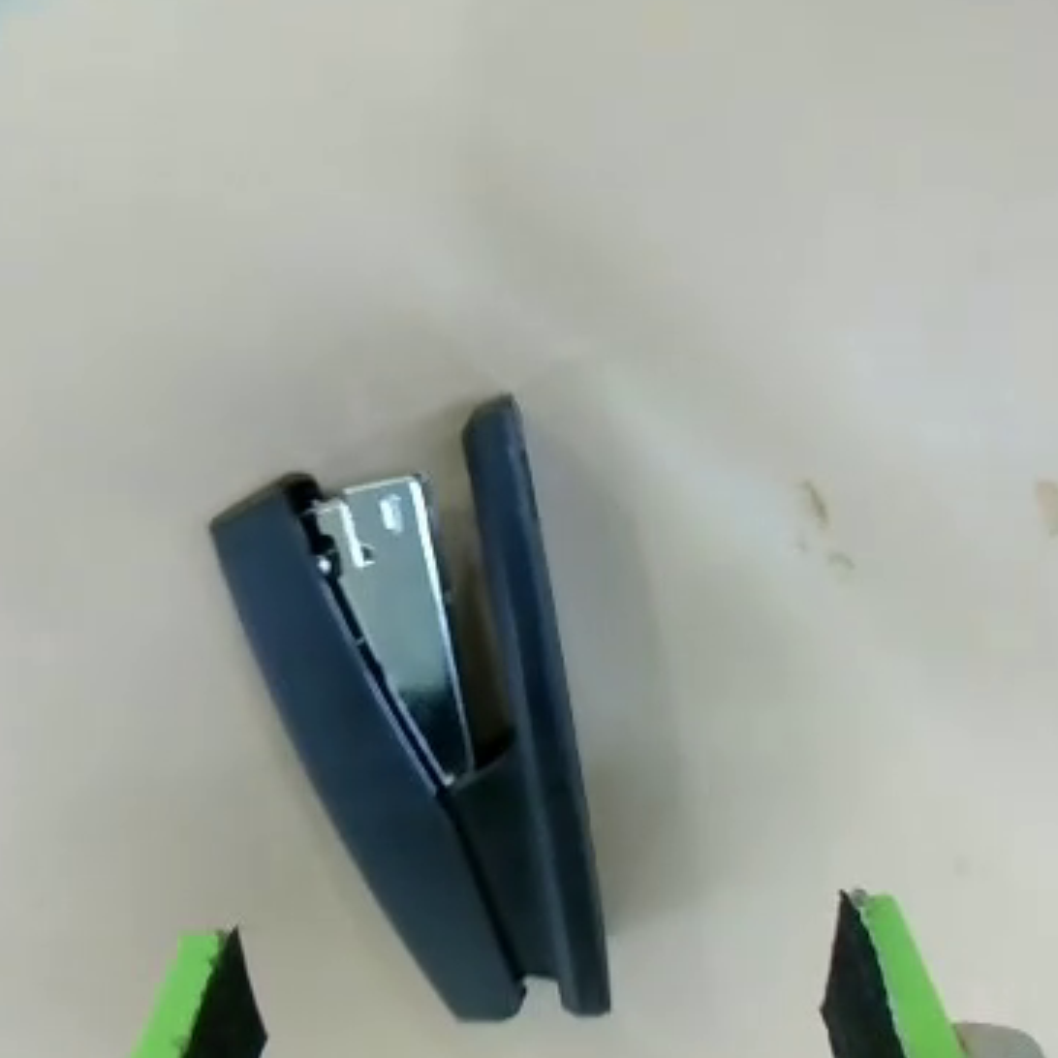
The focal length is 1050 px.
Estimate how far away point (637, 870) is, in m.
0.23
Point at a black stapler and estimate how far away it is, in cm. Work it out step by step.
Position in the image: (466, 829)
Endpoints: (368, 484), (462, 1016)
Size in the image = sqrt((462 - 368)^2 + (1016 - 484)^2) = 540 px
Real size: about 10.8 cm
Distance from the camera = focal length * real size / size in the image = 1050 * 10.8 / 540 = 21.0 cm
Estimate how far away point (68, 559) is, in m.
0.22
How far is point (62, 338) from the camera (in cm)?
20.8
